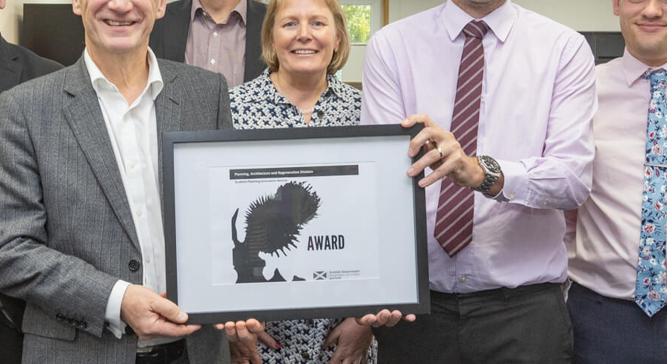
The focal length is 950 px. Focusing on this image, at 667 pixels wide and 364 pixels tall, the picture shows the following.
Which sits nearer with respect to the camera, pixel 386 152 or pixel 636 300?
pixel 386 152

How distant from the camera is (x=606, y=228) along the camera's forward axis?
2198 mm

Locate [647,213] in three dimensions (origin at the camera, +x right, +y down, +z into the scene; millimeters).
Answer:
(700, 73, 2161)

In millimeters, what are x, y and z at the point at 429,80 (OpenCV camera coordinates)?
(205, -218, 2070)

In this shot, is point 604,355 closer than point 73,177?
No

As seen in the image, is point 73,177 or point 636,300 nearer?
point 73,177

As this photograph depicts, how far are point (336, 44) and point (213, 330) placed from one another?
95 centimetres

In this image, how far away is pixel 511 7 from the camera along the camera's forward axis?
209cm

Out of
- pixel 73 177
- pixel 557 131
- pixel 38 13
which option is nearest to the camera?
pixel 73 177

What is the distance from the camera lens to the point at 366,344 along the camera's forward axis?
215 centimetres

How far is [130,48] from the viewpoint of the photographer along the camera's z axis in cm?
165

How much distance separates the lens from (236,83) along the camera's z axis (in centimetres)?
280

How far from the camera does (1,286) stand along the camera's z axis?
1.57 meters

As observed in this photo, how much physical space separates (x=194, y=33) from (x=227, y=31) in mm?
118

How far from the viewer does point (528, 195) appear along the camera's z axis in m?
1.86

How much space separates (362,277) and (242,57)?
4.41 ft

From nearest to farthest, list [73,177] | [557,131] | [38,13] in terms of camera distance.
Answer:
[73,177] → [557,131] → [38,13]

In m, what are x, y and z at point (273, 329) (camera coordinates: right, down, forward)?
(-0.14, 0.35, 2.23)

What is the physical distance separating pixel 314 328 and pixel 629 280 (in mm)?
720

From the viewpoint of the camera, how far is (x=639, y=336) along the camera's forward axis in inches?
83.8

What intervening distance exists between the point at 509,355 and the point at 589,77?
1.98 ft

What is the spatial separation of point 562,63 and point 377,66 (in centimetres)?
39

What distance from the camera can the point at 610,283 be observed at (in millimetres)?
2171
